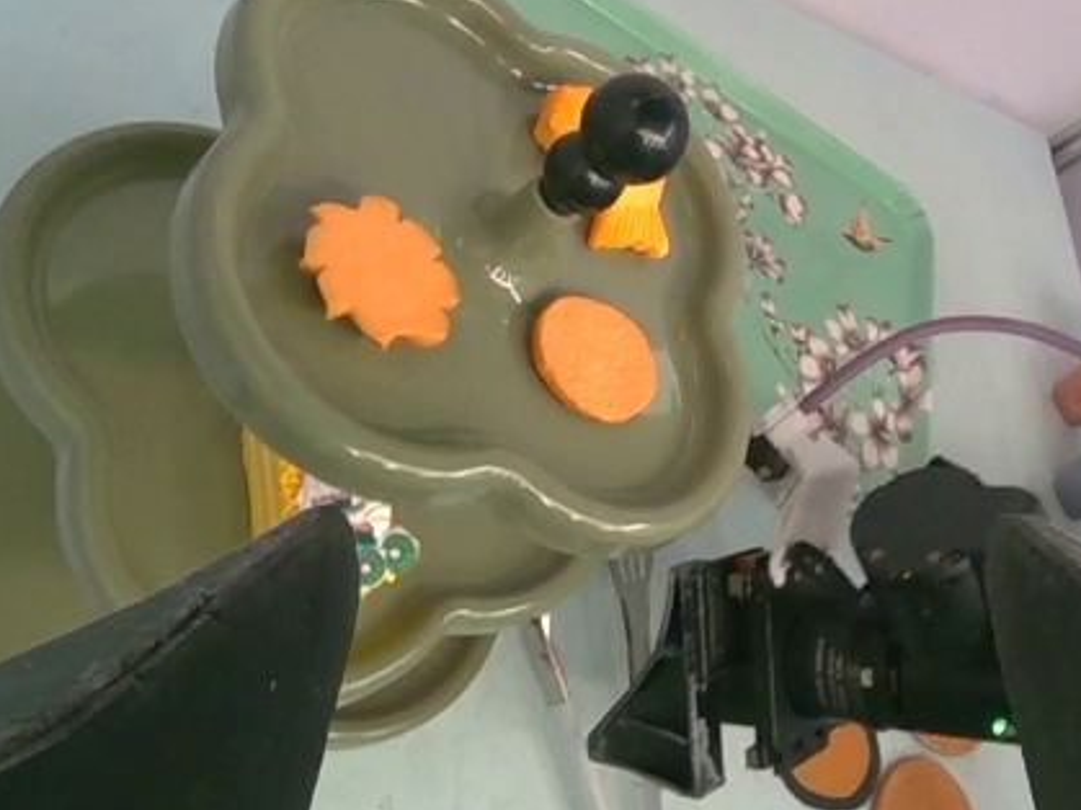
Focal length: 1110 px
If the camera were centred on the flower-shaped orange pastry at (370, 259) and should pan to centre the round orange pastry at (592, 349), which pan direction would be an error, right or left? left
Is the left half of the image free of the part of the floral tray at (834, 228)? yes
Taking x as the pixel column, increasing rightward, which object would argmin over x return: the round orange pastry at (592, 349) or the flower-shaped orange pastry at (370, 259)? the flower-shaped orange pastry
